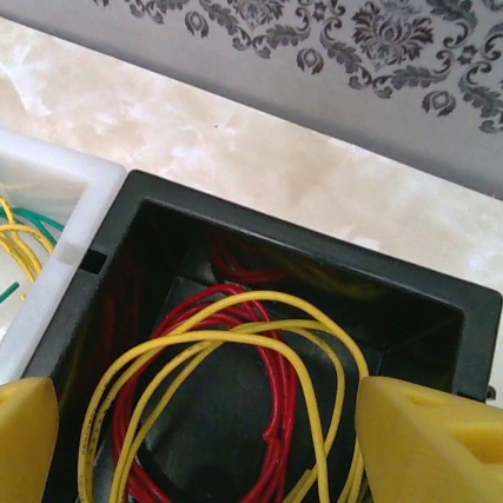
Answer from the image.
**Question:** Is the black bin at pixel (x=422, y=325) to the left of the parallel jaws? True or false?
**Answer:** False.

**Question:** moving the gripper 10 cm forward: do the fingertips end up short of the black bin at pixel (x=422, y=325)? True or false?
**Answer:** False.

